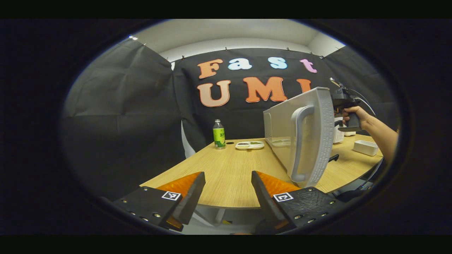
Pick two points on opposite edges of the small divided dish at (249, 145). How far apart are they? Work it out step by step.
Real size ≈ 17.1 cm
Edge pixels: (235, 146), (264, 145)
Size in the image = sqrt((264 - 235)^2 + (146 - 145)^2) = 29 px
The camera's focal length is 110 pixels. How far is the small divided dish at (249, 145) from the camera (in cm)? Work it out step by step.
Depth = focal length * real size / size in the image = 110 * 17.1 / 29 = 64.9 cm
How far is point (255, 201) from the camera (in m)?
0.178
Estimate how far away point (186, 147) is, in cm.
106.2
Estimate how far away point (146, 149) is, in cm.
63.8
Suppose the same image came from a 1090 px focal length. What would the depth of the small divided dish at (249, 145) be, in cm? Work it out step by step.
Depth = focal length * real size / size in the image = 1090 * 17.1 / 29 = 642.7 cm
